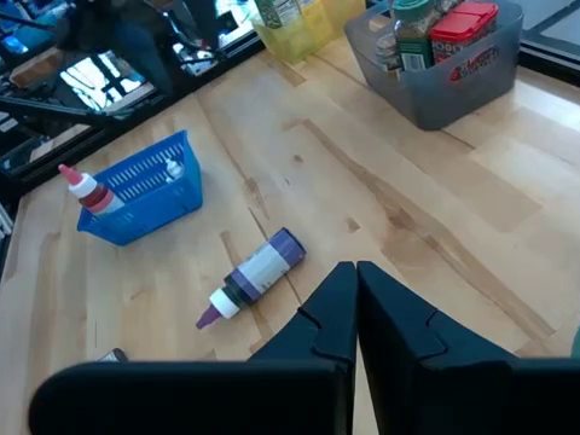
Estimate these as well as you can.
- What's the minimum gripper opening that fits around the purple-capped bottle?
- about 1.4 inches
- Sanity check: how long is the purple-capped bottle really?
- about 4.7 inches
